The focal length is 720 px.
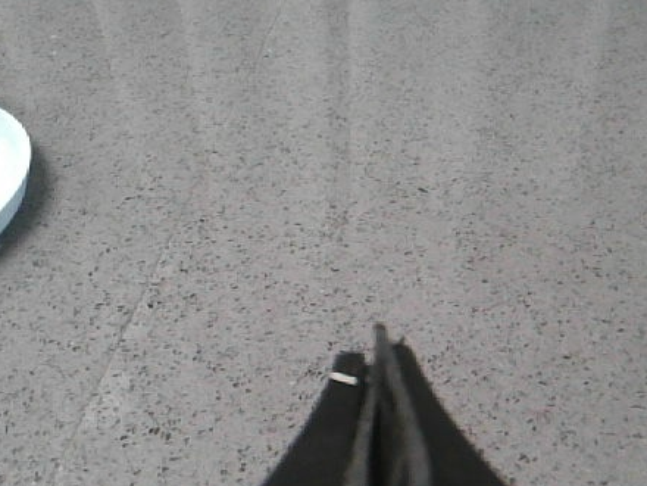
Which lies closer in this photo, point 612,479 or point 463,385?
point 612,479

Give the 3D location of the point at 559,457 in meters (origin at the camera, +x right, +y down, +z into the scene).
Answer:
(0.086, 0.078, 0.265)

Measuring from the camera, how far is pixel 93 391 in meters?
0.295

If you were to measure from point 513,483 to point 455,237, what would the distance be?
0.437 ft

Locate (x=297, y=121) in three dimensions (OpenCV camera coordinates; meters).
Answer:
(-0.016, -0.075, 0.446)

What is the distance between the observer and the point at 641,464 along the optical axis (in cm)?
26.1

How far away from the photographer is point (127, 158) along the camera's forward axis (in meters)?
0.419

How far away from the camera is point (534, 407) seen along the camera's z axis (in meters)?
0.281

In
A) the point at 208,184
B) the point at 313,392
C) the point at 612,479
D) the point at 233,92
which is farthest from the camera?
the point at 233,92

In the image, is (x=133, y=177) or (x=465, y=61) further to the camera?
(x=465, y=61)

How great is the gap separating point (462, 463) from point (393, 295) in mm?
250

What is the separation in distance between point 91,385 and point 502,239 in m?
0.198

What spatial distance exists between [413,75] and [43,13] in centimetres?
30.1

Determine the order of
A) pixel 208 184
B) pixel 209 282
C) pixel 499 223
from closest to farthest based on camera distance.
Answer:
1. pixel 209 282
2. pixel 499 223
3. pixel 208 184

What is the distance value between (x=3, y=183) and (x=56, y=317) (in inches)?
3.78

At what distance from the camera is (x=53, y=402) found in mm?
292

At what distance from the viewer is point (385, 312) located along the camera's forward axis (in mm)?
321

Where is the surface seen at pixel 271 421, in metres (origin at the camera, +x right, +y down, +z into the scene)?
(-0.020, 0.068, 0.281)

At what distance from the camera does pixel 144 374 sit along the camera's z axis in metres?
0.300

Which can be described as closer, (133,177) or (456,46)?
(133,177)

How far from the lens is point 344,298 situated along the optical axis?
1.079ft

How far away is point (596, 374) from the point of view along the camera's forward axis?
0.292 m

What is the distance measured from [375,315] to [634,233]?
0.143 meters
